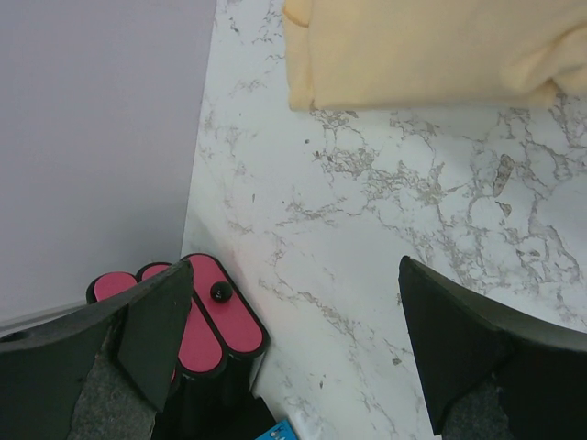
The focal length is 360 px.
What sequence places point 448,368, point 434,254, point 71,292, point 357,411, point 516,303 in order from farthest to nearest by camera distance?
point 71,292
point 357,411
point 434,254
point 516,303
point 448,368

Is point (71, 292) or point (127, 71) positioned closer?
point (127, 71)

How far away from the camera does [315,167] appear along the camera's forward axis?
353 millimetres

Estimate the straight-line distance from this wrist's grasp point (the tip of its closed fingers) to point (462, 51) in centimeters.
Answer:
15.8

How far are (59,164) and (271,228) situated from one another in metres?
0.288

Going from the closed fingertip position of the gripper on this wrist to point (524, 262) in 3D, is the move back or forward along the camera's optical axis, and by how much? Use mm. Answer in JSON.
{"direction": "forward", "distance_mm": 71}

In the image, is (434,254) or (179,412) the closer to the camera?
(434,254)

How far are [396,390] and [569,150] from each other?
0.776 feet

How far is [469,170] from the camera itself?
23.8 centimetres

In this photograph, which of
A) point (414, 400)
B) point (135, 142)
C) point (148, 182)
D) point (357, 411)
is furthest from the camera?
point (148, 182)

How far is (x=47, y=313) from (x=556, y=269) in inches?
27.33

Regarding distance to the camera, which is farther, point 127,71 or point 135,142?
point 135,142

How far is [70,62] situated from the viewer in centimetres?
39.5

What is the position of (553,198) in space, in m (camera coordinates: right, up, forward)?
(0.145, 0.013, 0.203)

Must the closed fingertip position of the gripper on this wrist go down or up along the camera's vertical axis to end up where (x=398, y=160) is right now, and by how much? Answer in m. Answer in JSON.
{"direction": "up", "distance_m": 0.066}

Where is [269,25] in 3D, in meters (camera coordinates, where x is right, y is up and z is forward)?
(-0.031, 0.205, 0.372)

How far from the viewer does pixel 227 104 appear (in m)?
0.463

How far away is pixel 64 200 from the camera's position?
48.9cm

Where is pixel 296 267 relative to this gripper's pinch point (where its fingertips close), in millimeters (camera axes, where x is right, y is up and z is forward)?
(-1, -33, 256)

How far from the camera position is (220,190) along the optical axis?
519 mm

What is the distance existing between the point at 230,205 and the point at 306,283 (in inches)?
6.81

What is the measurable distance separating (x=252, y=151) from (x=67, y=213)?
0.945 ft

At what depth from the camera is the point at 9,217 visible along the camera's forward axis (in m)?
0.459

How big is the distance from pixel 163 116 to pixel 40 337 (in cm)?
48.2

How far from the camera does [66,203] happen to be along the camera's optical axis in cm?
49.4

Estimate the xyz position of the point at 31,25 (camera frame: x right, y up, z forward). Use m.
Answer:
(-0.267, 0.197, 0.357)

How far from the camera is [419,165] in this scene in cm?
26.6
